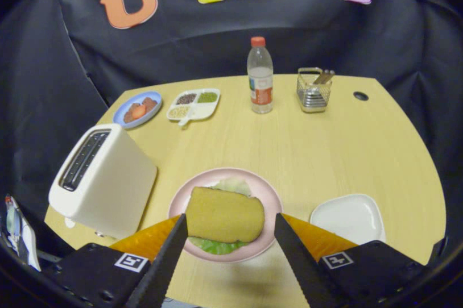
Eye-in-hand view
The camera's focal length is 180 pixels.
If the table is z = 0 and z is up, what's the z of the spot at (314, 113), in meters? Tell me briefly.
Its height is 0.000 meters.
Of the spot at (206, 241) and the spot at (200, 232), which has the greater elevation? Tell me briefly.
The spot at (200, 232) is higher.
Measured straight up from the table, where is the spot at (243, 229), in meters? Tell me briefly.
Its height is 0.033 meters.
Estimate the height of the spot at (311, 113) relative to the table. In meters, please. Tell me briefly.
It's 0.000 meters up.
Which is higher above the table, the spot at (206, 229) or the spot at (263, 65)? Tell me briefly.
It's the spot at (263, 65).
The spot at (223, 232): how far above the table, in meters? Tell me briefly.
Its height is 0.037 meters.
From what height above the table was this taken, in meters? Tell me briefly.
It's 0.325 meters up.
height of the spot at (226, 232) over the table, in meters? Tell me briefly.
Its height is 0.036 meters.
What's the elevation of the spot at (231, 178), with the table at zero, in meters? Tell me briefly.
Its height is 0.019 meters.
